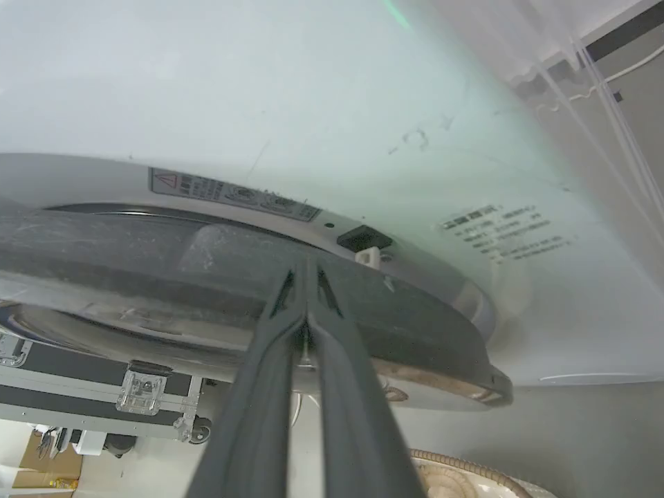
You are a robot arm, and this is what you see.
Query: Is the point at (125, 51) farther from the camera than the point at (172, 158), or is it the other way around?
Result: The point at (172, 158)
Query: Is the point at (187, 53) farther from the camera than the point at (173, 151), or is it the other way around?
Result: The point at (173, 151)
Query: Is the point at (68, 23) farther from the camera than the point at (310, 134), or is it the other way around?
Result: The point at (310, 134)
